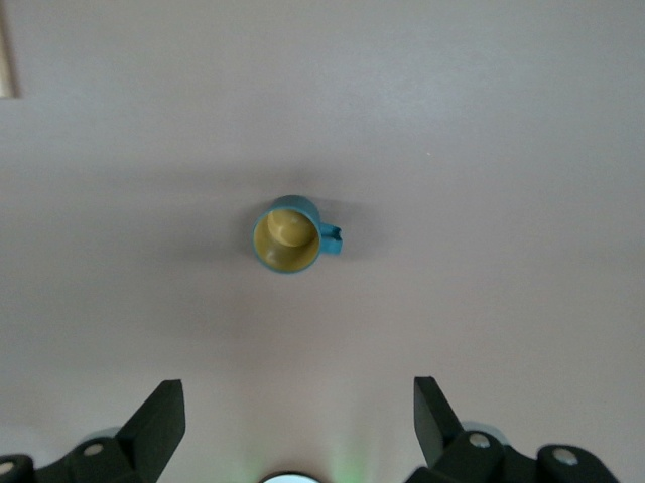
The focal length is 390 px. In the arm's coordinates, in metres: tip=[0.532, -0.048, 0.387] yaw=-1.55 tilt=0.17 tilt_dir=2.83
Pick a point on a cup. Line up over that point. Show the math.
Cup: at (289, 238)
Spot straight below the gripper: (329, 210)
Gap right in the picture ≈ -0.057 m
Gap up in the picture ≈ -0.041 m
Picture right, in the arm's axes = (cos(yaw), sin(yaw)) = (cos(-1.55), sin(-1.55)) = (0.021, -1.000)
Picture up, in the arm's axes = (-sin(yaw), cos(yaw)) = (1.000, 0.021)
Move = gap right * picture right + gap up * picture up = -0.057 * (0.021, -1.000) + (-0.041) * (1.000, 0.021) = (-0.042, 0.056) m
Goal = tip + move = (0.532, -0.048) + (-0.042, 0.056) = (0.490, 0.008) m
Length of the move = sqrt((-0.042)^2 + 0.056^2) = 0.070 m
Lined up already (within 0.02 m)? 0.070 >= 0.02, so no
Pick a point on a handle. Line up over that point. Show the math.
Handle: at (333, 242)
Spot straight below the gripper: (329, 210)
Gap right in the picture ≈ 0.006 m
Gap up in the picture ≈ -0.024 m
Picture right, in the arm's axes = (cos(yaw), sin(yaw)) = (cos(-1.55), sin(-1.55)) = (0.021, -1.000)
Picture up, in the arm's axes = (-sin(yaw), cos(yaw)) = (1.000, 0.021)
Move = gap right * picture right + gap up * picture up = 0.006 * (0.021, -1.000) + (-0.024) * (1.000, 0.021) = (-0.024, -0.007) m
Goal = tip + move = (0.532, -0.048) + (-0.024, -0.007) = (0.508, -0.055) m
Length of the move = sqrt((-0.024)^2 + (-0.007)^2) = 0.025 m
Lined up already (within 0.02 m)? 0.025 >= 0.02, so no
